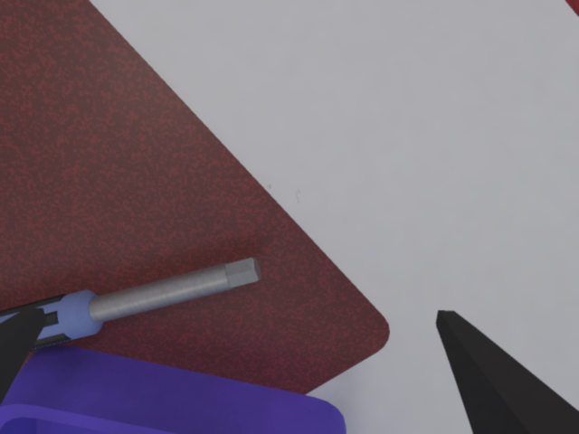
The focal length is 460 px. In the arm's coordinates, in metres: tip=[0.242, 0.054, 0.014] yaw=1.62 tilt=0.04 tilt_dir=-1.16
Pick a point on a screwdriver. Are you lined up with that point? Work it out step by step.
Screwdriver: pixel (95, 310)
Where the gripper would land: (260, 219)
Offset right in the picture: about -0.058 m
Offset up in the picture: about -0.032 m
Picture right, in the arm's axes = (cos(yaw), sin(yaw)) = (cos(1.62), sin(1.62)) = (-0.049, 0.999)
Picture up, in the arm's axes = (-sin(yaw), cos(yaw)) = (-0.999, -0.049)
Move = offset right * picture right + offset up * picture up = -0.058 * (-0.049, 0.999) + (-0.032) * (-0.999, -0.049) = (0.035, -0.056) m
Goal = tip + move = (0.242, 0.054) + (0.035, -0.056) = (0.277, -0.002) m
Distance to move = sqrt(0.035^2 + (-0.056)^2) = 0.066 m
Lined up (within 0.02 m)? 0.066 >= 0.02, so no
